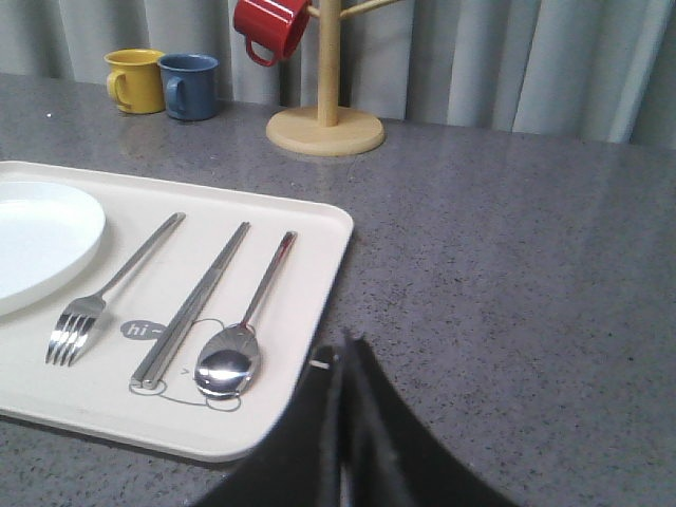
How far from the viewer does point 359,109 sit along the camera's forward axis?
72.7 cm

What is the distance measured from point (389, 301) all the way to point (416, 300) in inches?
0.81

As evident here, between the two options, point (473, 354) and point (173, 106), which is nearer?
point (473, 354)

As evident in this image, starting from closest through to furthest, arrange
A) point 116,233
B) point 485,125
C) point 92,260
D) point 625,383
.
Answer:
point 625,383 → point 92,260 → point 116,233 → point 485,125

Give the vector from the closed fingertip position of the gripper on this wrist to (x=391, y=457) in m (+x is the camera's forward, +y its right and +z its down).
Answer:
(-0.046, 0.005, -0.003)

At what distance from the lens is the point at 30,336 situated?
336mm

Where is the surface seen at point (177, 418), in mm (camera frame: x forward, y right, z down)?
(288, -86, 98)

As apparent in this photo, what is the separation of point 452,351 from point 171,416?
178mm

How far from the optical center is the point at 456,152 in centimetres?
62.3

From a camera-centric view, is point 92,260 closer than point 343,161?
Yes

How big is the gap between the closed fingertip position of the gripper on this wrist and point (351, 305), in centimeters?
26.1

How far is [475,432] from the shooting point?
290 mm

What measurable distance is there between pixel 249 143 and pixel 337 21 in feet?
0.555

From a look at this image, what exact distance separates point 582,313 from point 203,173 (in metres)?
0.378

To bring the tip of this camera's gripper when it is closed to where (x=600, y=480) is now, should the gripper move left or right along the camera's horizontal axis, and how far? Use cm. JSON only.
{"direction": "right", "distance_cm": 13.3}

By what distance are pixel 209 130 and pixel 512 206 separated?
37.1 cm

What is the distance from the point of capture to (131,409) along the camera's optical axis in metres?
0.293

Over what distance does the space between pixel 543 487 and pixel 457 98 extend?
536 millimetres

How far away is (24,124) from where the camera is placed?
25.06 inches

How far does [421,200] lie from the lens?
519mm

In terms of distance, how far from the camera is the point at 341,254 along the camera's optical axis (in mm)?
409

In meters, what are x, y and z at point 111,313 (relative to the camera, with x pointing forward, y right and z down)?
(0.358, -0.153, 0.049)

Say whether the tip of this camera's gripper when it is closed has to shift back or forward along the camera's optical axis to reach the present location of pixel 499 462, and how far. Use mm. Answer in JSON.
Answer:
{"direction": "forward", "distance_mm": 159}

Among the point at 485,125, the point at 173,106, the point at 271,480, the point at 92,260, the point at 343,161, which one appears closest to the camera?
the point at 271,480

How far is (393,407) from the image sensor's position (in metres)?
0.085

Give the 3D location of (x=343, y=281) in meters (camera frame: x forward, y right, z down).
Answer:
(0.401, 0.007, 0.031)
